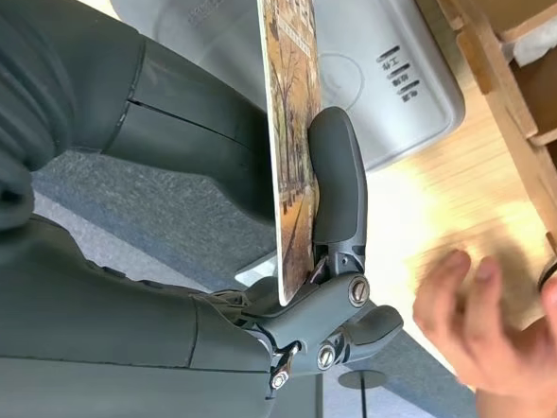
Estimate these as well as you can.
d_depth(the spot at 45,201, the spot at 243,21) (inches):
47
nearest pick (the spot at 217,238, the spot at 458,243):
spot at 458,243
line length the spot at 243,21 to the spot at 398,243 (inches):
7
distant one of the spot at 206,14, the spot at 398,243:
spot at 398,243
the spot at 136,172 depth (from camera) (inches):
49
